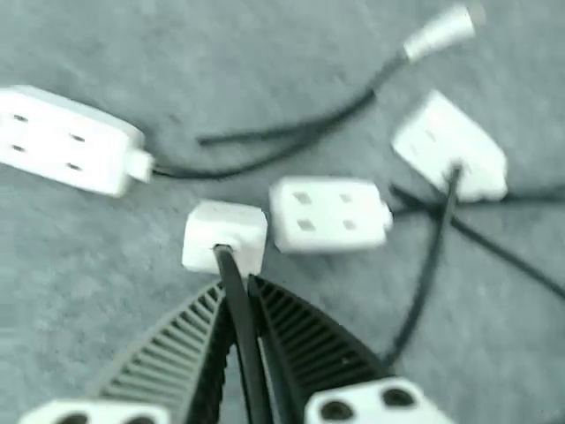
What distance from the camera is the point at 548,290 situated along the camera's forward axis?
21.9 centimetres

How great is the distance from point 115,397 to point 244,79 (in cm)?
16.7

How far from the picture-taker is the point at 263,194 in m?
0.194

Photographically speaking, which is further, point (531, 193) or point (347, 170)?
point (531, 193)

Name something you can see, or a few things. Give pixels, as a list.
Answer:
- black cord (244, 344)

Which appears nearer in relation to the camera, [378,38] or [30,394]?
[30,394]

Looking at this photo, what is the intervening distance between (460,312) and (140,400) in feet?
0.576

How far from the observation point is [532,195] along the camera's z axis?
229 millimetres

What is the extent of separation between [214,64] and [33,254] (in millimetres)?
121

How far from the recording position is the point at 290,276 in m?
0.189

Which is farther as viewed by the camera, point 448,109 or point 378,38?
point 378,38

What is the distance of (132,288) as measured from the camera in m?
0.173

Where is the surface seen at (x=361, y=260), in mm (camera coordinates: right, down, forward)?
(40, 24, 199)

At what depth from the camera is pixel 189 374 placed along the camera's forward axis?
83 millimetres

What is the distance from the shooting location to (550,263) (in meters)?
0.223

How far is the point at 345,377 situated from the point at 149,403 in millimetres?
39

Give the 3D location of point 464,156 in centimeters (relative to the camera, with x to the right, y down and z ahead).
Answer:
(8.8, -2.7, 19.2)

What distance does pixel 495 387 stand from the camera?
0.200 meters
